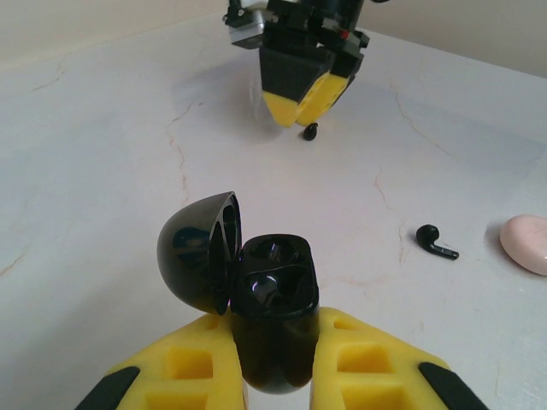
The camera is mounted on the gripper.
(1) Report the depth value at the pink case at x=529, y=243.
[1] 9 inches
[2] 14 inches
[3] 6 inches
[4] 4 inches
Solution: 1
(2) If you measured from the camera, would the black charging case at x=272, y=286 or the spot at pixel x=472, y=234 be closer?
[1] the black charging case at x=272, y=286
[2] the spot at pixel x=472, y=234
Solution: 1
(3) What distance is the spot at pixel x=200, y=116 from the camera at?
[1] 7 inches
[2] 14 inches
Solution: 2
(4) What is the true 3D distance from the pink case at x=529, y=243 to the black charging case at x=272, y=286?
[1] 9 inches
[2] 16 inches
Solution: 1
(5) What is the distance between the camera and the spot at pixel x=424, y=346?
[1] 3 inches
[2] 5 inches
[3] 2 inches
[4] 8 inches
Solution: 4
